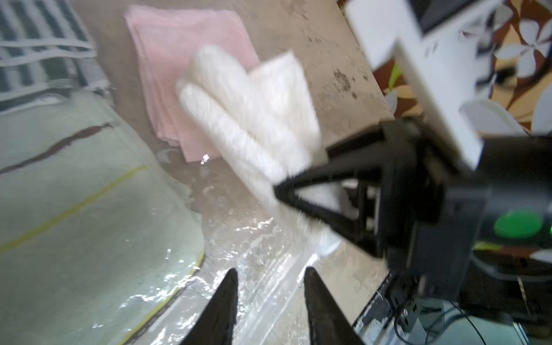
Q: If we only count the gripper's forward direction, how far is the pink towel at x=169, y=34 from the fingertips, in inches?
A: roughly 8.6 in
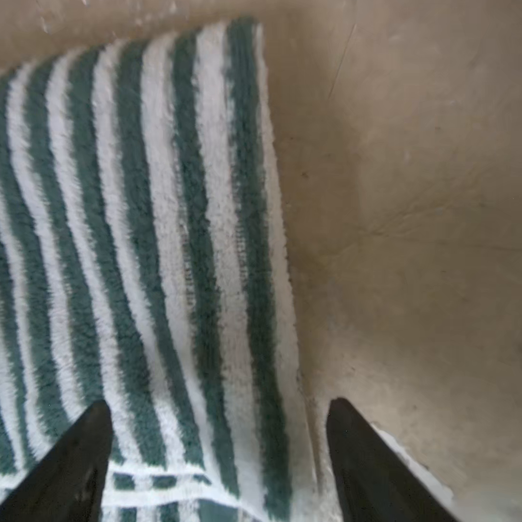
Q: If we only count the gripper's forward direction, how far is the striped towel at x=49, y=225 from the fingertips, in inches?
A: roughly 1.4 in
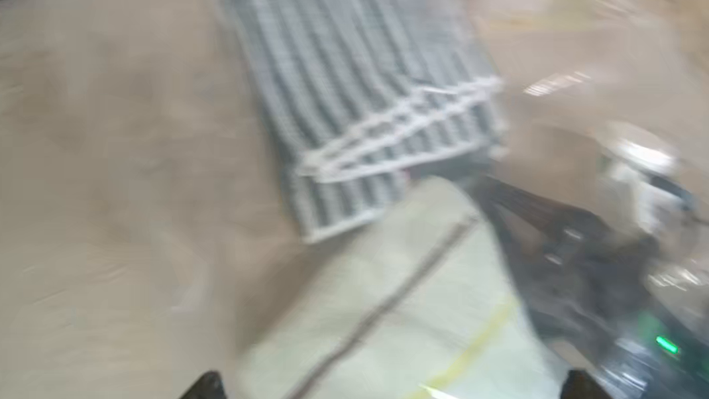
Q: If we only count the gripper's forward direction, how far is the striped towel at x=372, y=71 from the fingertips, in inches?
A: roughly 10.8 in
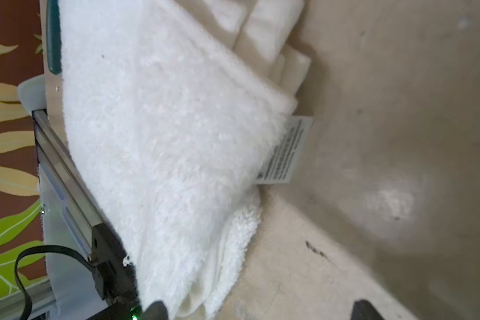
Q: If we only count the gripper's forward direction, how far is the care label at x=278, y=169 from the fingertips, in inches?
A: roughly 1.7 in
